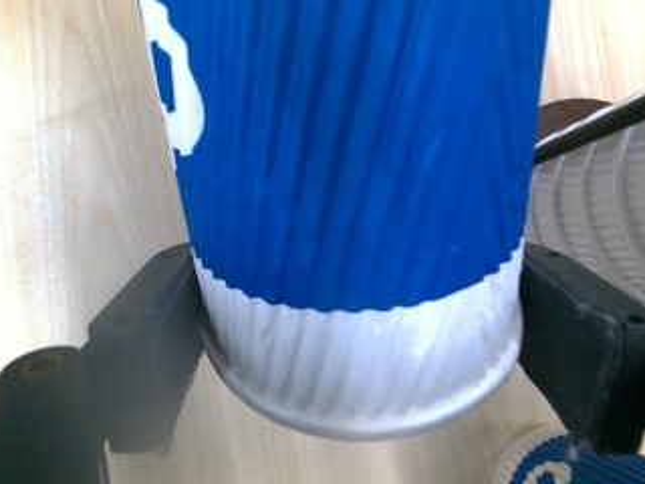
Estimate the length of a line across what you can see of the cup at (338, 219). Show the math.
Physical span ≈ 5.4 cm
Opposite edges: (186, 219), (525, 219)
Span in pixels = 525 - 186 = 339 px
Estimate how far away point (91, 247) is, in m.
0.186
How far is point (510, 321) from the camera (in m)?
0.080
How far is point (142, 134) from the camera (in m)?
0.190
